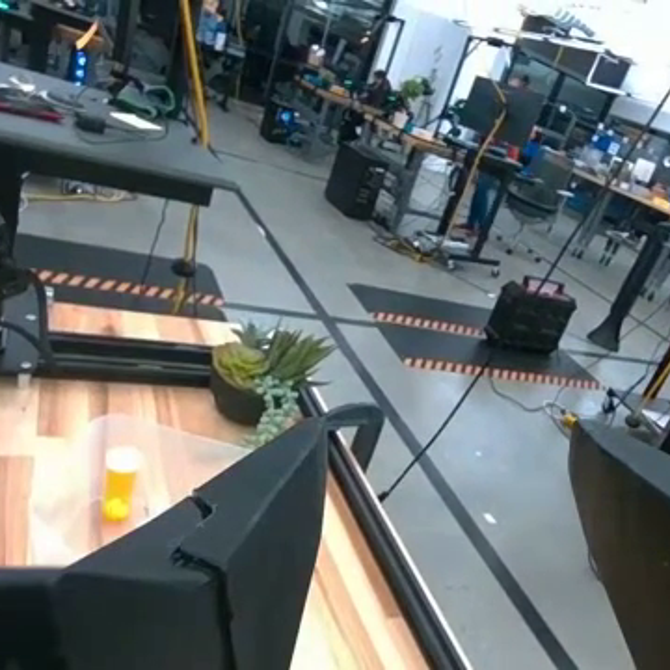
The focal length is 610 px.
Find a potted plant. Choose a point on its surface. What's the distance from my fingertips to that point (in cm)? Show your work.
Where the fingertips would meet: pixel (457, 441), depth: about 10.9 cm
Potted plant: pixel (265, 363), depth: about 70.2 cm
Ahead = object depth - fingertip depth = 70.2 - 10.9 = 59.3 cm
Right of the fingertips: about -16.4 cm
Down from the fingertips: about 1.1 cm
Straight-line distance = sqrt(ahead^2 + right^2 + down^2) = sqrt(59.3^2 + (-16.4)^2 + 1.1^2) = 61.5 cm
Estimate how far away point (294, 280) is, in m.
3.58
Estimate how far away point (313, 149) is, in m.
6.07
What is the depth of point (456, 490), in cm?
227.9
